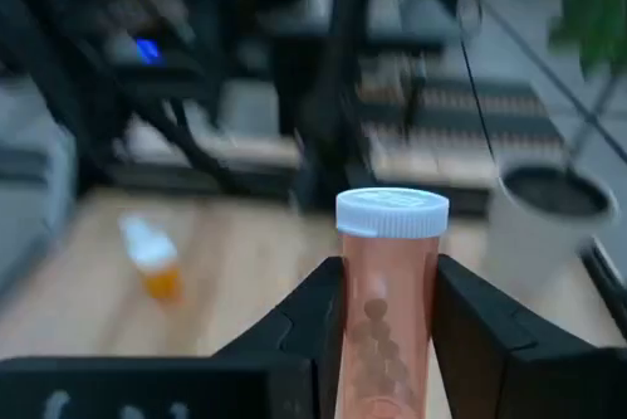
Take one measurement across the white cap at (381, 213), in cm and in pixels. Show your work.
Actual span ≈ 2.6 cm
Edge pixels: (337, 213), (447, 213)
Span in the image = 447 - 337 = 110 px
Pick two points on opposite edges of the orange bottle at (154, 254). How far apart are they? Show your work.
Actual span ≈ 4.2 cm
Edge pixels: (136, 264), (172, 245)
Span in the image = sqrt((172 - 136)^2 + (264 - 245)^2) = 41 px
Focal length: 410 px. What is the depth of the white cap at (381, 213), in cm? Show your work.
Depth = focal length * actual span / span in the image = 410 * 2.6 / 110 = 9.7 cm
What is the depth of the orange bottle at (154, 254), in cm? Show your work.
Depth = focal length * actual span / span in the image = 410 * 4.2 / 41 = 42.0 cm
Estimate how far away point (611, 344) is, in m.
0.472
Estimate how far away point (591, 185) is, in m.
0.477
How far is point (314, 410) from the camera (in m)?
0.063
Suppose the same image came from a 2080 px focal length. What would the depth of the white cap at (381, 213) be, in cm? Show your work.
Depth = focal length * actual span / span in the image = 2080 * 2.6 / 110 = 49.2 cm
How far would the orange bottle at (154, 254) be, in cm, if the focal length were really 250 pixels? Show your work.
Depth = focal length * actual span / span in the image = 250 * 4.2 / 41 = 25.6 cm
